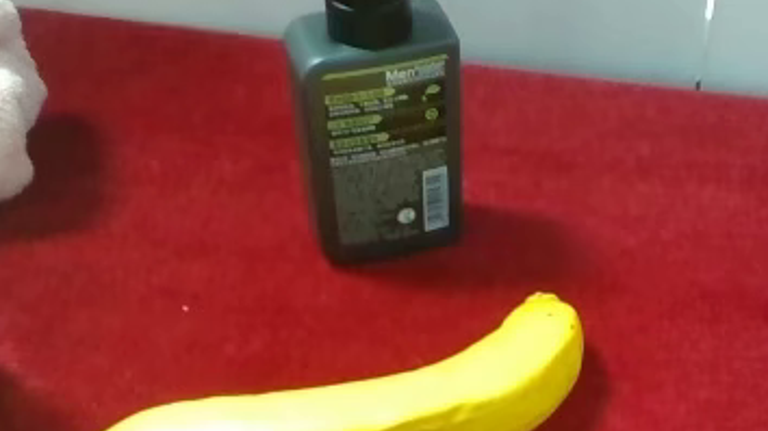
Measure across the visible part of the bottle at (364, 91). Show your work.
Real size ~ 6.4 cm
Opposite edges: (295, 101), (458, 78)
Apparent size = sqrt((458 - 295)**2 + (101 - 78)**2) = 165 px
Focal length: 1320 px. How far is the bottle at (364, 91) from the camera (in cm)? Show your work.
Depth = focal length * real size / apparent size = 1320 * 6.4 / 165 = 51.2 cm
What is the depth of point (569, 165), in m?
0.615
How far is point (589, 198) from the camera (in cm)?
59.9
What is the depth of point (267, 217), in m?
0.581
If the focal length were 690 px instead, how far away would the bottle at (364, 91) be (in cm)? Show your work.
Depth = focal length * real size / apparent size = 690 * 6.4 / 165 = 26.8 cm
